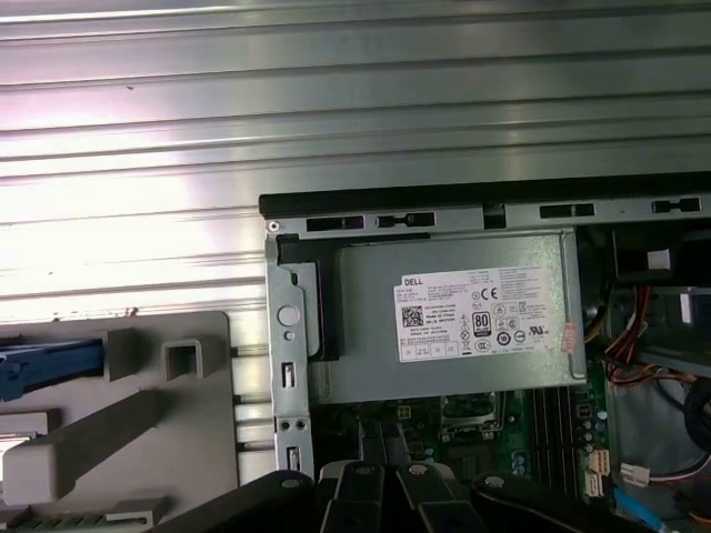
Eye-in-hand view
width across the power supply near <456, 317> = 8 cm
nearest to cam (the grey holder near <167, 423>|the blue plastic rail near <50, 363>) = the blue plastic rail
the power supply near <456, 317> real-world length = 12 cm
